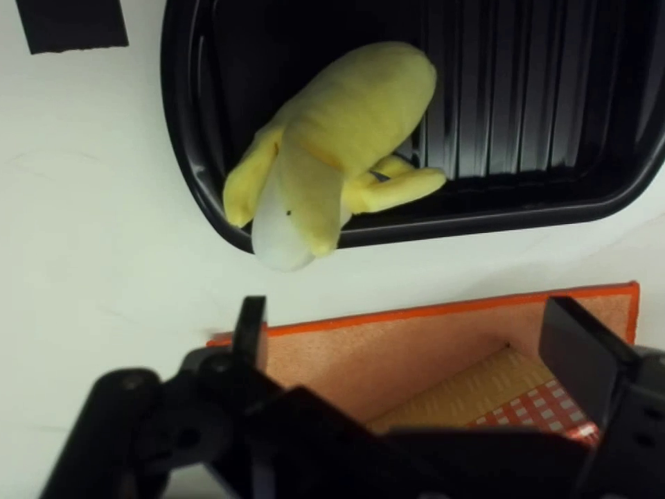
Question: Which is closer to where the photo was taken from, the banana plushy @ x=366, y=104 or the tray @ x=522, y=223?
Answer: the banana plushy

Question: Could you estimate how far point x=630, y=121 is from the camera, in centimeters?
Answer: approx. 27.4 centimeters

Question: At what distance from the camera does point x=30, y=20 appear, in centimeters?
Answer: approx. 24.5 centimeters

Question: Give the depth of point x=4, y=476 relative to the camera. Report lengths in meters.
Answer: approx. 0.358 meters

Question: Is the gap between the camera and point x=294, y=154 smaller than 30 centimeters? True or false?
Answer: true

